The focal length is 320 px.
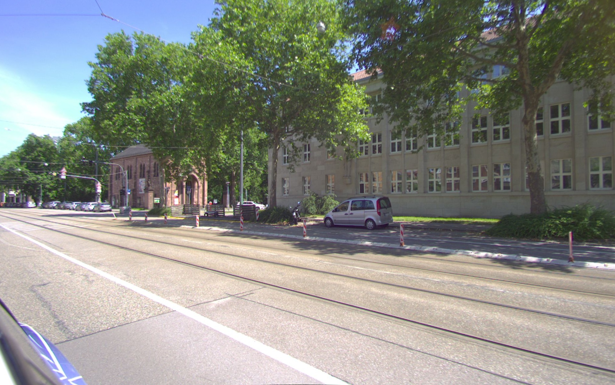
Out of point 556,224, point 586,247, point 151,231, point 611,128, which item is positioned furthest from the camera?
point 611,128

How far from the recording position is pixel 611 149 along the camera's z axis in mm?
18787

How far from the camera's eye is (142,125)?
31731 mm

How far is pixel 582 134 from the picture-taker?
19448mm

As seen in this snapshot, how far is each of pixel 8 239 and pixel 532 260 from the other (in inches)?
723

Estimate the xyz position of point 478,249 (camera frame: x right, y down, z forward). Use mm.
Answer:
(5428, 1754, 9882)

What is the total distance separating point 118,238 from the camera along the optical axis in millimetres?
13249

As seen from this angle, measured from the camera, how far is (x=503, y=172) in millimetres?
27509

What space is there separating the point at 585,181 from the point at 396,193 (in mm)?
12423

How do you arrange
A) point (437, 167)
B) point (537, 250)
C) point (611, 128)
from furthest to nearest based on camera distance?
point (437, 167) → point (611, 128) → point (537, 250)

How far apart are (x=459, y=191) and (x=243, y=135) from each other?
1850cm

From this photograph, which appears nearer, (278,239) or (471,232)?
(278,239)

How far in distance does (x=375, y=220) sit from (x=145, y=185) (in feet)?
164

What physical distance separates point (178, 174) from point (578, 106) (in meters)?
42.9

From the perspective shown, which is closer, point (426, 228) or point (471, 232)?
point (471, 232)

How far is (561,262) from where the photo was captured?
7283mm

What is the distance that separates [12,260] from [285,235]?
917cm

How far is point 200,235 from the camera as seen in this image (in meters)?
14.8

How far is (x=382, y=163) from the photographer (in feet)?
93.2

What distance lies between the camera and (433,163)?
25.8 meters

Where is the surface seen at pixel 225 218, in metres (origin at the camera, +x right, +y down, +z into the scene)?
(-6.89, 2.39, 28.74)

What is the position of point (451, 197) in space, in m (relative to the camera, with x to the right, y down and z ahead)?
(11.37, 0.43, 24.41)

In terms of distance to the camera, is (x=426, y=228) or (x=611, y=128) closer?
(x=426, y=228)
